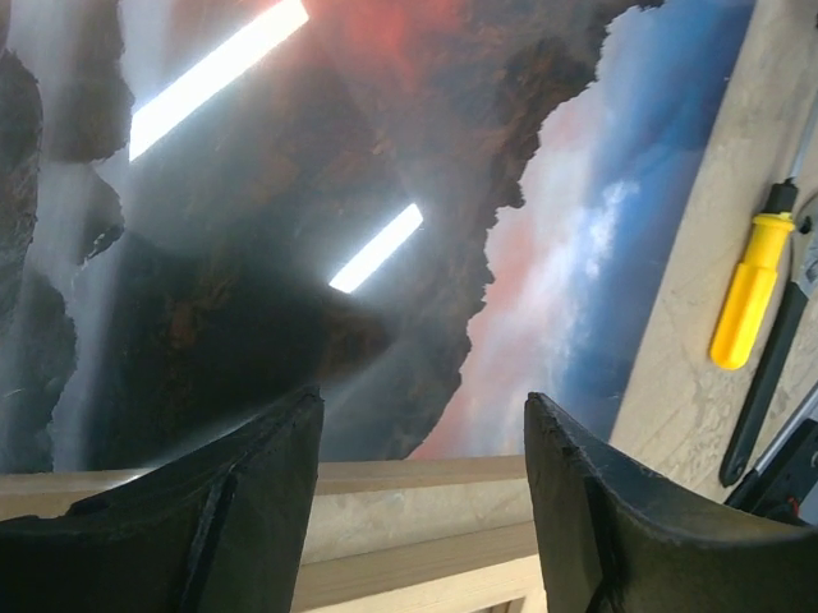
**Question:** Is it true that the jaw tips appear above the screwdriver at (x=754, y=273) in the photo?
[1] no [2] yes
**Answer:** 1

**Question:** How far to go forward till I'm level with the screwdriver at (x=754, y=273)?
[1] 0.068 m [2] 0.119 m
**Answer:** 2

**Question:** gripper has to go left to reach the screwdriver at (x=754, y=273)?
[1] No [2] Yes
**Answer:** 1

